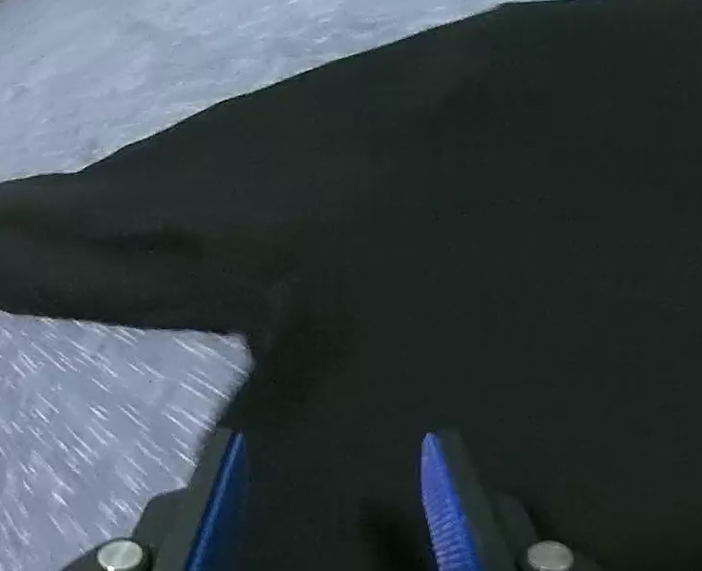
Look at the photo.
depth reading for the point at <404, 288>: 207 millimeters
the point at <598, 377> depth (from camera): 171 millimeters
spatial distance the point at <75, 244> to the point at <77, 283>: 24 millimeters
distance camera to the point at <601, 180>: 204 millimeters
the point at <451, 464> depth value: 103 millimeters
the point at <75, 244> z-depth: 270 millimeters
the point at <260, 167> camera distance: 255 millimeters
depth at the point at <77, 283>: 258 millimeters
